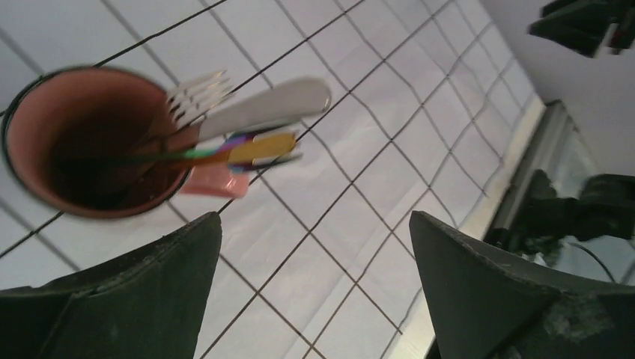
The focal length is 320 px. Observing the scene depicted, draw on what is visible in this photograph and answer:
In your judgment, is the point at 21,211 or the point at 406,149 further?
the point at 406,149

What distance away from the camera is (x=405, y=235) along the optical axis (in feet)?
1.36

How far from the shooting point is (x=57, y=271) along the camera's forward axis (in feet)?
0.79

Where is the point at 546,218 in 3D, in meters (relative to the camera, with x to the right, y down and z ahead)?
(0.362, 0.061, 0.508)

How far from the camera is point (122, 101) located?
19.7cm

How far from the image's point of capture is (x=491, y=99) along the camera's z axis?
1.864ft

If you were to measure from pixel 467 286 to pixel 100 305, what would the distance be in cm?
9.2

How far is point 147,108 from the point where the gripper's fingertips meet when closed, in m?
0.13

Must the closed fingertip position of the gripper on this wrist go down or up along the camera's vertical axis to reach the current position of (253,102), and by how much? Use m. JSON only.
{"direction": "up", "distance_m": 0.058}

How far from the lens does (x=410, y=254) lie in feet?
1.36

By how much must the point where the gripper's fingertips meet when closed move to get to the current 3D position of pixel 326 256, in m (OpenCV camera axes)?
(0.010, 0.066, 0.205)

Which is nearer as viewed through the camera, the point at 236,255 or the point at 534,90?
the point at 236,255

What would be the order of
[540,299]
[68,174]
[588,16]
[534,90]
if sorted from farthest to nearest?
[534,90], [588,16], [68,174], [540,299]

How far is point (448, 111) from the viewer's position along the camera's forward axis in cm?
49.6

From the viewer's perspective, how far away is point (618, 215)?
43.1 cm

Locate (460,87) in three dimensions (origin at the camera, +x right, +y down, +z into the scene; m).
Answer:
(0.231, -0.152, 0.523)

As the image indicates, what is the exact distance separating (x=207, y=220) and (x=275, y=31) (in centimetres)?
30.6

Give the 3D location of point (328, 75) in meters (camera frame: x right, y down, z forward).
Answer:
(0.012, -0.130, 0.398)

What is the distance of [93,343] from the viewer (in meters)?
0.06

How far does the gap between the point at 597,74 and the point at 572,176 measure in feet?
0.67

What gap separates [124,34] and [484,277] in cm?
34.3

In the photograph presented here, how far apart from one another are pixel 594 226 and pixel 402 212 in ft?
0.95

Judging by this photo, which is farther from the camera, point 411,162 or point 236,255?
point 411,162

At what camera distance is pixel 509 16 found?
64.1 cm

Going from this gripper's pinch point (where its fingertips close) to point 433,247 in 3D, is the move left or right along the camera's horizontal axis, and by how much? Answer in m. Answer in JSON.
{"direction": "right", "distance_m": 0.044}

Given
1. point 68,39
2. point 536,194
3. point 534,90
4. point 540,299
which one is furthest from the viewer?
point 534,90

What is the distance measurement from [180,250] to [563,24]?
1.498 feet
